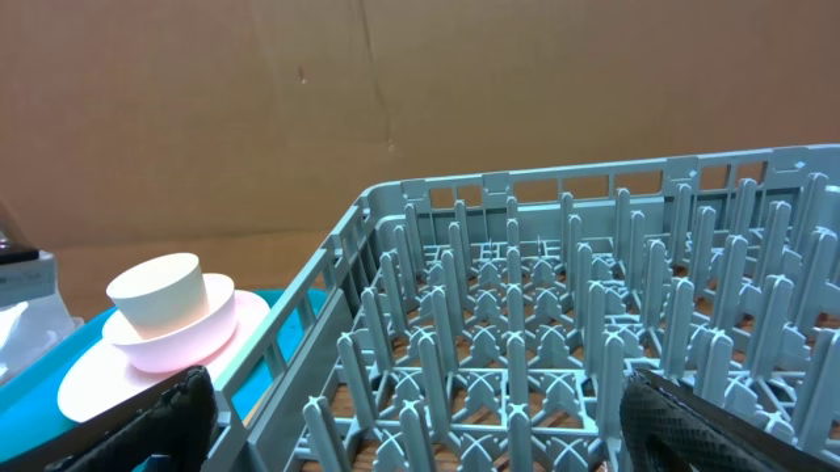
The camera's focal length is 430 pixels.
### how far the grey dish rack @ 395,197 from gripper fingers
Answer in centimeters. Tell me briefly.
40.2cm in a straight line.

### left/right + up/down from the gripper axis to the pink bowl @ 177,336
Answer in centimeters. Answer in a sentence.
The gripper should go 20.8cm left and 16.2cm down.

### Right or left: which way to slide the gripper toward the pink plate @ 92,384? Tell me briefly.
The pink plate @ 92,384? left.

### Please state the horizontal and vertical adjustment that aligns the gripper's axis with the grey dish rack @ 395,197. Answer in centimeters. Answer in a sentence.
The gripper should go 2.7cm left and 9.3cm down.

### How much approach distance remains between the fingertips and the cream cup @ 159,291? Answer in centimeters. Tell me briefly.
23.3cm ahead.

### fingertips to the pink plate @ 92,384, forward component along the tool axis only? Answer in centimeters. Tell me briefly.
The pink plate @ 92,384: 21.1cm.

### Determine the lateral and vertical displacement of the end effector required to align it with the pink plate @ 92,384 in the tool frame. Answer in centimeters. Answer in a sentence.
Move 28.9cm left and 20.6cm down.

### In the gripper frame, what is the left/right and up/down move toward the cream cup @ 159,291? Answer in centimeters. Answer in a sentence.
You'd move 22.0cm left and 12.2cm down.

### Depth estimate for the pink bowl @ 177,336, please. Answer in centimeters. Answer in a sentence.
I'd estimate 36.7cm.

